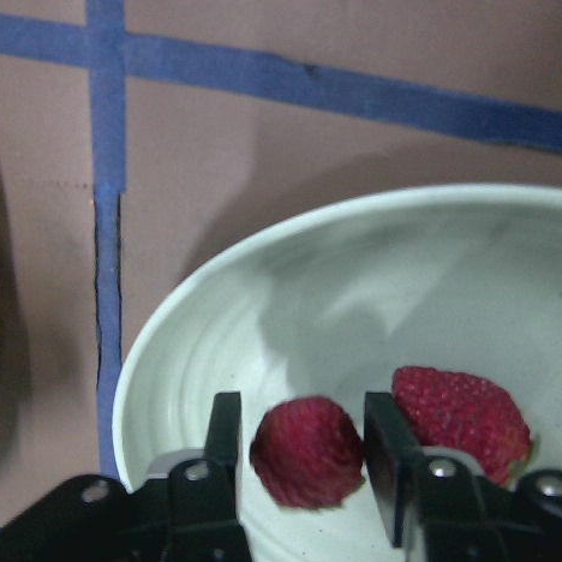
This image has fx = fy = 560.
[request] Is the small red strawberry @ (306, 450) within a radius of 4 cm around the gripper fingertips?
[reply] Yep
